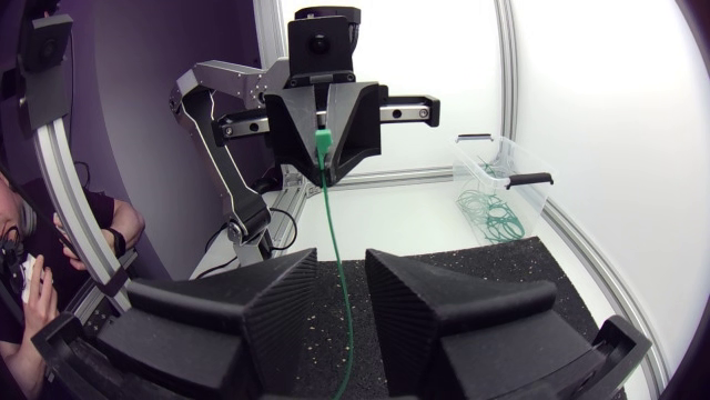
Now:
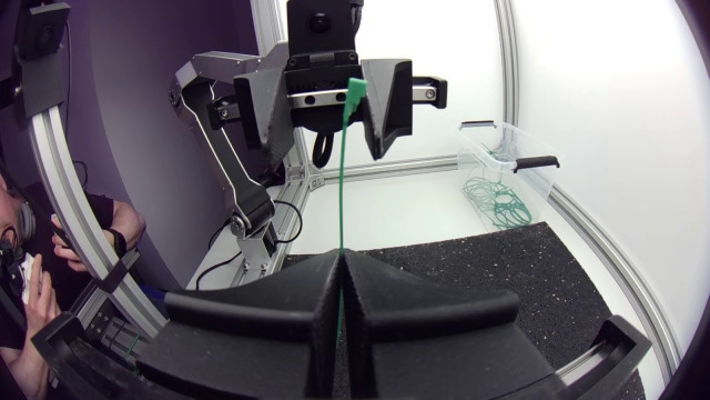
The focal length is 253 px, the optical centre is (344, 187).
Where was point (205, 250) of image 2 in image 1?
[202, 252]
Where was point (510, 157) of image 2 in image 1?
[507, 170]
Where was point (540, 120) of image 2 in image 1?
[538, 133]
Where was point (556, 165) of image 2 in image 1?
[550, 181]
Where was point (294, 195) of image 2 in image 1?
[290, 202]
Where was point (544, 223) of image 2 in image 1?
[536, 238]
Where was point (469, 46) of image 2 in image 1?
[469, 57]
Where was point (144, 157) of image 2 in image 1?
[145, 157]
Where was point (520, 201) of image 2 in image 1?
[514, 215]
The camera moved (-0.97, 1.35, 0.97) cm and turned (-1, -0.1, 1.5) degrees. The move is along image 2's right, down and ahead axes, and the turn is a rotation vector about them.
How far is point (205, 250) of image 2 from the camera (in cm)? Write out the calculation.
Same point in image 1: (202, 252)
Lens distortion: too large to triangulate
Depth by eye ≈ 163.4 cm
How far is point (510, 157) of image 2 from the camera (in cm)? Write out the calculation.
Same point in image 1: (507, 170)
Lens distortion: too large to triangulate
Depth by eye ≈ 58.0 cm
